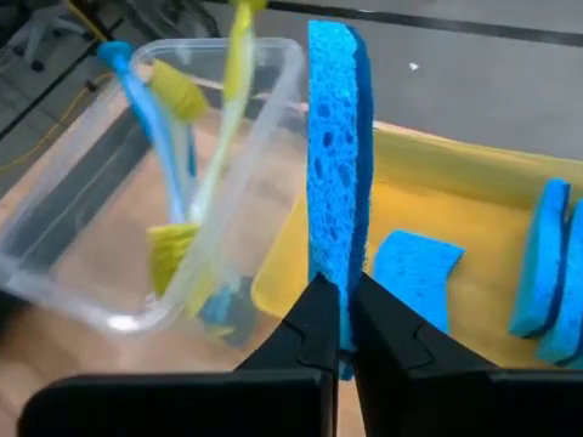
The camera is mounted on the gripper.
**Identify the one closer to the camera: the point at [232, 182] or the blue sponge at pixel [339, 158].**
blue sponge at pixel [339, 158]

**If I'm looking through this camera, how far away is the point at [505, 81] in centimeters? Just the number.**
144.9

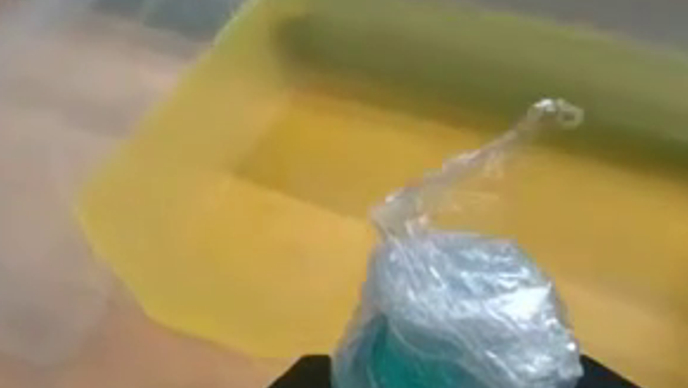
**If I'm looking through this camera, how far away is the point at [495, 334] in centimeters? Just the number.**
9.2

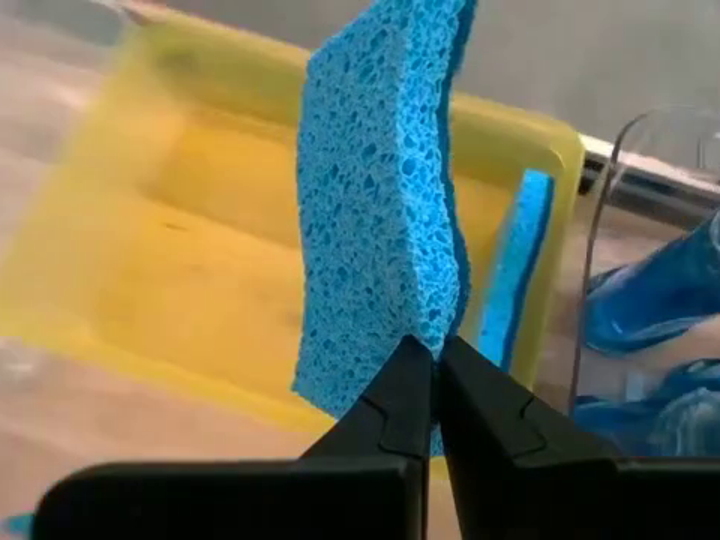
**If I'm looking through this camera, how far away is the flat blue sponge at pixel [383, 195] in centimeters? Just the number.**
11.1

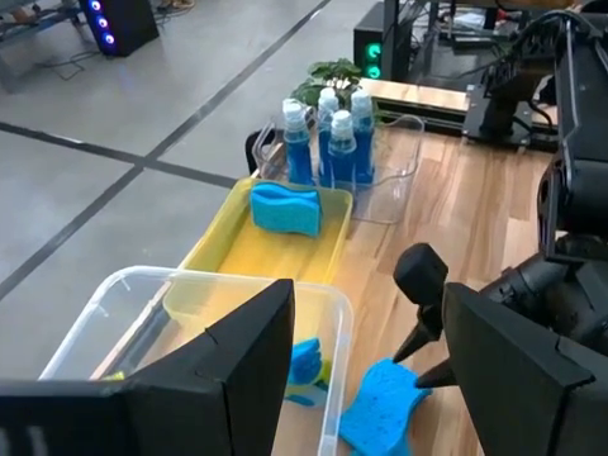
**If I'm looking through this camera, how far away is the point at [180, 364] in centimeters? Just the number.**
6.5

